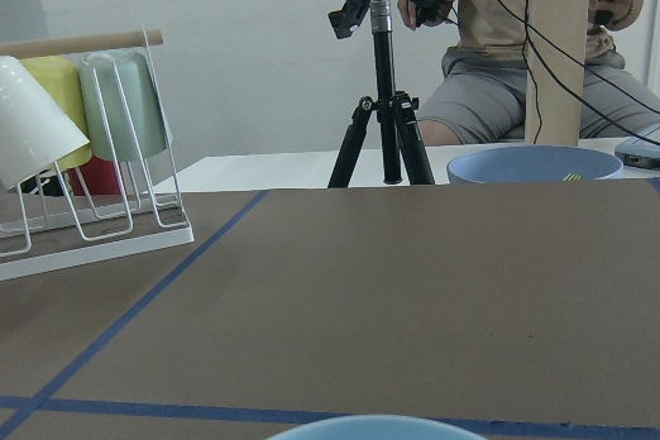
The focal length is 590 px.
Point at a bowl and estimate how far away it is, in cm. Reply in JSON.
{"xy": [534, 161], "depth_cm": 76.9}
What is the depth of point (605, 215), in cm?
49.6
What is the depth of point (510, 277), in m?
0.40
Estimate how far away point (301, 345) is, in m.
0.34
